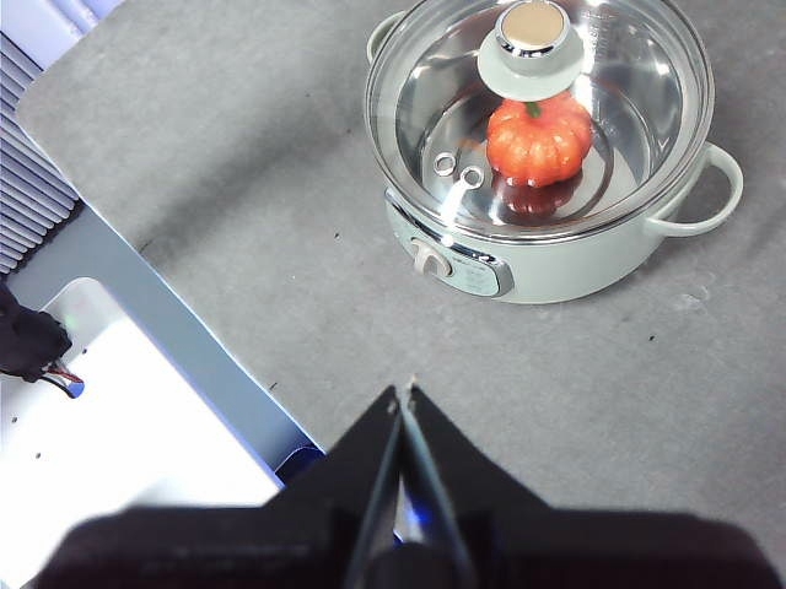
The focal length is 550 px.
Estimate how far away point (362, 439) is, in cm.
10.0
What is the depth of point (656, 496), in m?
0.41
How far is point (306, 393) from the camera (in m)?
0.49
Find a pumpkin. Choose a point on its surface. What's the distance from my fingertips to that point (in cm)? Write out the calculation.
Where the fingertips would meet: pixel (402, 399), depth: about 13.4 cm
Pumpkin: pixel (539, 138), depth: about 41.6 cm
Forward = object depth - fingertip depth = 41.6 - 13.4 = 28.2 cm
Right of the fingertips: about 10.3 cm
Down from the fingertips: about -14.2 cm
Total distance = sqrt(forward^2 + right^2 + down^2) = sqrt(28.2^2 + 10.3^2 + (-14.2)^2) = 33.2 cm
